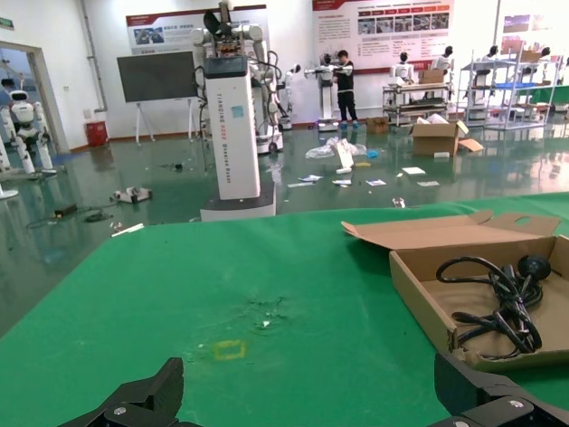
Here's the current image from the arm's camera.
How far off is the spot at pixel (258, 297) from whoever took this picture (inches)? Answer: about 21.6 inches
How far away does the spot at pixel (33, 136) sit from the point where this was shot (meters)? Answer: about 4.580 meters
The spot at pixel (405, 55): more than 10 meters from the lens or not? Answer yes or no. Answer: no
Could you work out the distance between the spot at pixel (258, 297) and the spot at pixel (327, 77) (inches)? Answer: about 236.1 inches
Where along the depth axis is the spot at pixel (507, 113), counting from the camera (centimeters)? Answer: about 529.9 centimeters
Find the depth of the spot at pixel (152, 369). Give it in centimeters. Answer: about 42.1 centimeters
